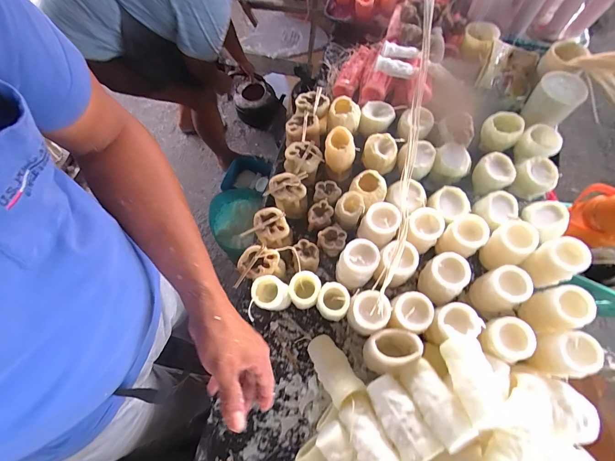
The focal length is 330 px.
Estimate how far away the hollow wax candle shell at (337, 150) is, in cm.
66.0
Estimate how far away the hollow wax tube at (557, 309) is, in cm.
52.3
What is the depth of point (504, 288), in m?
0.523
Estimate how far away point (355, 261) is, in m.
0.536
